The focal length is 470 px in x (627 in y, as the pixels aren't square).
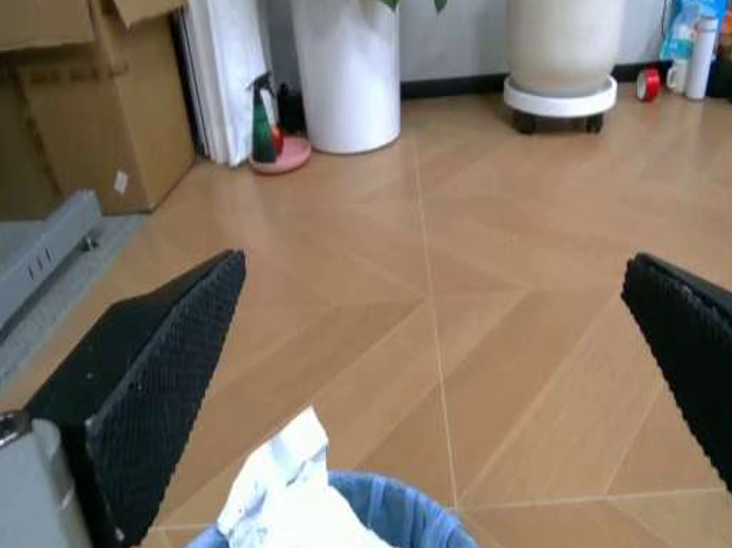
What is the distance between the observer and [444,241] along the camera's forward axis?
45.26 inches

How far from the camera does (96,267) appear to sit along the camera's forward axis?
48.23 inches

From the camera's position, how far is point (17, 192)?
1.426 meters

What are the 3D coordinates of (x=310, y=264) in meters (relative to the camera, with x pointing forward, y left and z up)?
(1.126, 0.130, 0.017)

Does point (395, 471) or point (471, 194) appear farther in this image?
point (471, 194)

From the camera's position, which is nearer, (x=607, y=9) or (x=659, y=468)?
(x=659, y=468)

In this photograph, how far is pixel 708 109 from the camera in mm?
1650

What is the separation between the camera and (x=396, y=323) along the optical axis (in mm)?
938

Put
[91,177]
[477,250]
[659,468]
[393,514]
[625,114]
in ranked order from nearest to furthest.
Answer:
[393,514] → [659,468] → [477,250] → [91,177] → [625,114]

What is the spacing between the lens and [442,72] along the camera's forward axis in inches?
80.19

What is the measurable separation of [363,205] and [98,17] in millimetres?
769

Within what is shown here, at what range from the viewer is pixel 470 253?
1.101 m

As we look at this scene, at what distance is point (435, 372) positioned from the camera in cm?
83.0

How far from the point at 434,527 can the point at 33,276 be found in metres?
1.088

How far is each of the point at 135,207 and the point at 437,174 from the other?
907 mm

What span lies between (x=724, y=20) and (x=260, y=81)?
1.791 m

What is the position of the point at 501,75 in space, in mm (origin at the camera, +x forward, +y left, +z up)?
(2009, -603, 660)

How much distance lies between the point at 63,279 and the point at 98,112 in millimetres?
359

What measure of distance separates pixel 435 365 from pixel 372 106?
3.060 ft

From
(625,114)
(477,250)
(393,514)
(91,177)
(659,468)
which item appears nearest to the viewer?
(393,514)

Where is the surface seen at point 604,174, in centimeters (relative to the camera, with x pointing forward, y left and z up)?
(133.5, -71.3, 22.3)

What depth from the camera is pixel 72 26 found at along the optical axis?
1202 millimetres

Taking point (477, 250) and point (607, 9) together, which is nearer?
point (477, 250)
